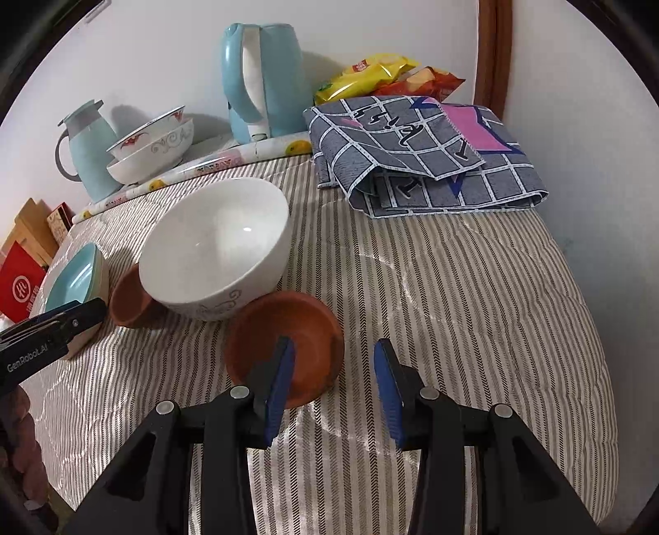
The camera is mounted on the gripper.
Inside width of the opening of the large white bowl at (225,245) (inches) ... 4.5
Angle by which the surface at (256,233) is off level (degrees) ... 45
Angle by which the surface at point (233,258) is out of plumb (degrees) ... 64
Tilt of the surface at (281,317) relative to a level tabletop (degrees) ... 48
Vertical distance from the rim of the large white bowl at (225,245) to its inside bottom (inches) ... 1.8
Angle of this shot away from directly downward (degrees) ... 38
